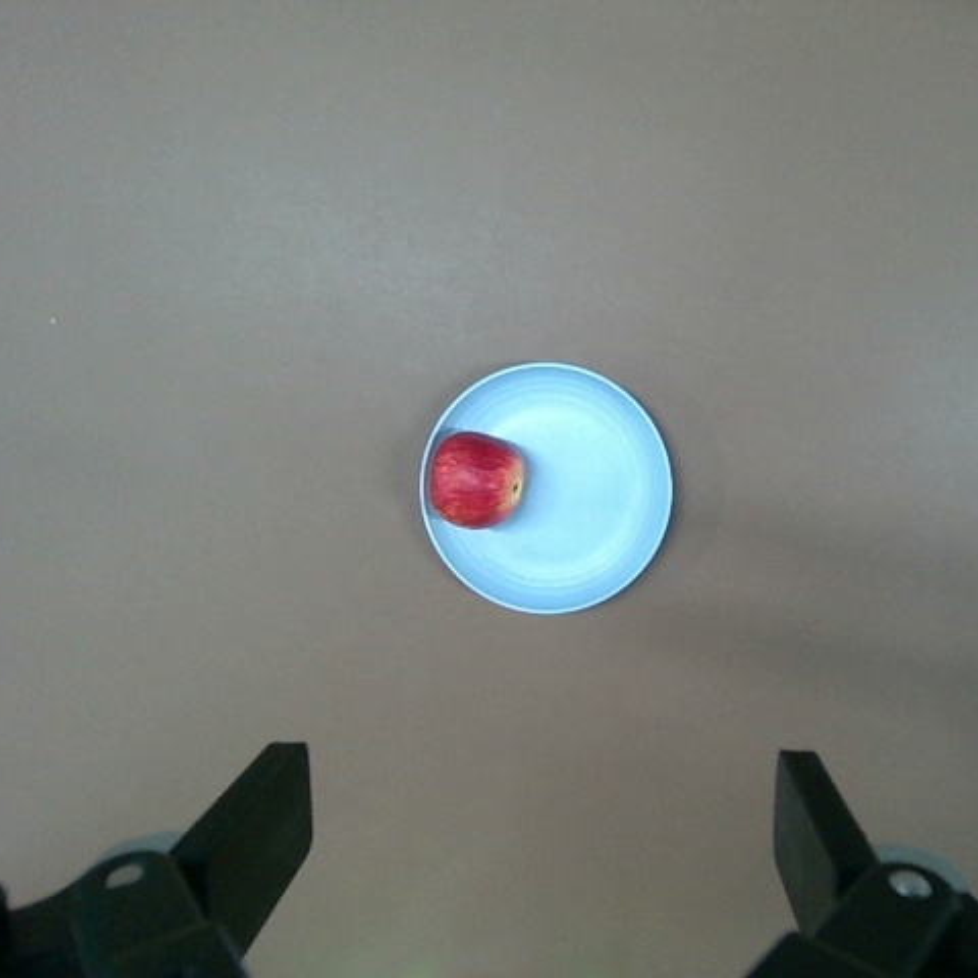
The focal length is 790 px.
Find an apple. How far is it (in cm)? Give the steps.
Position in the image: (477, 479)
Edge pixels: (428, 480), (524, 480)
Span in the image = 524 - 428 = 96 px
True span: about 7.1 cm
Distance = focal length * true span / span in the image = 790 * 7.1 / 96 = 58.4 cm
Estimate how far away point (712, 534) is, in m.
0.65
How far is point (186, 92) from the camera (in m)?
0.62
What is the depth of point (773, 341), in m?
0.63
